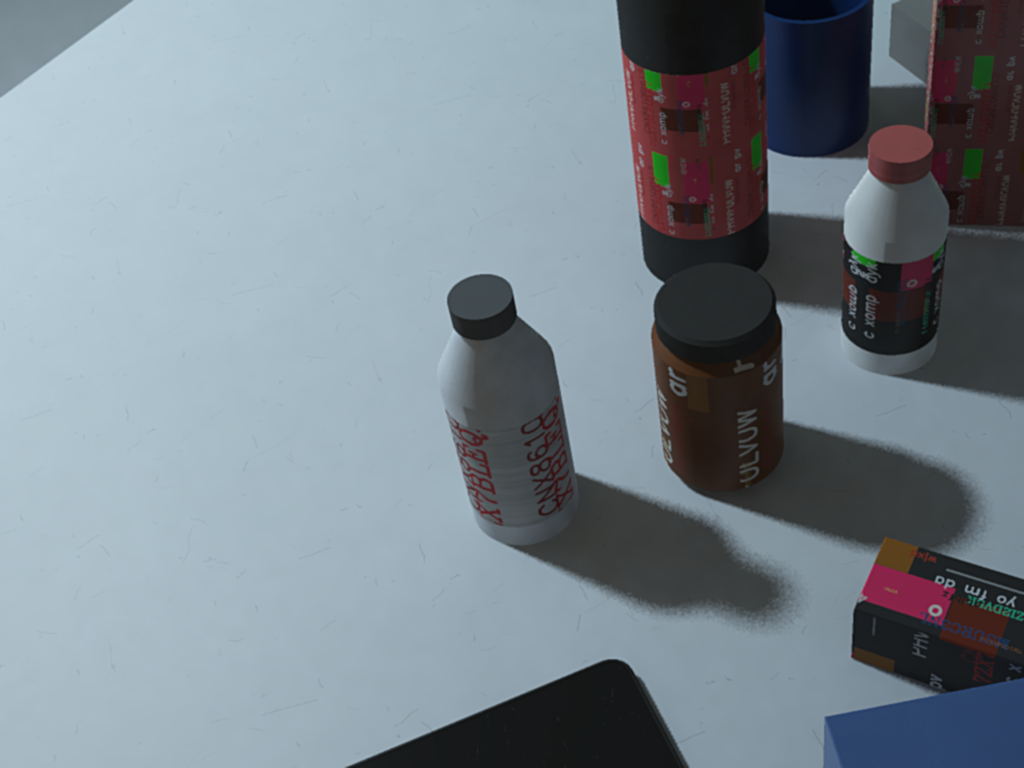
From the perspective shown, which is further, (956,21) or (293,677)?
(956,21)

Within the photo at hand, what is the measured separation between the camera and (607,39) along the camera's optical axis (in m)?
1.017

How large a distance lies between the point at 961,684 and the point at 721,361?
0.578ft

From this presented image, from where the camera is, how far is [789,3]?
0.888m

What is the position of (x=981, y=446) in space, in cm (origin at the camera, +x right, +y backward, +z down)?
(23.9, -70.6, 3.2)

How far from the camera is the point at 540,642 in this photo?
2.178 feet

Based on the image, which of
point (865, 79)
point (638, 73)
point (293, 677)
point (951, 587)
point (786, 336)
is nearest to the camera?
point (951, 587)

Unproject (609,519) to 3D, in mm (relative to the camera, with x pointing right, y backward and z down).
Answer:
(50, -709, 69)

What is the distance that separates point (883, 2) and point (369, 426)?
50.6cm

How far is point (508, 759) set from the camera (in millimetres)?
614

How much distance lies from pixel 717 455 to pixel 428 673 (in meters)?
0.176

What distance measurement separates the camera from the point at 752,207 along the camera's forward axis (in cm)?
78.4

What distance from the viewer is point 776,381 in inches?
26.21

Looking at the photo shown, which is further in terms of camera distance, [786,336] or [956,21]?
[786,336]

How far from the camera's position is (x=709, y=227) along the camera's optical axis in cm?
78.1

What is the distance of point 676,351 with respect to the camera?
64.7 cm

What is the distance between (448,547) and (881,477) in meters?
0.223
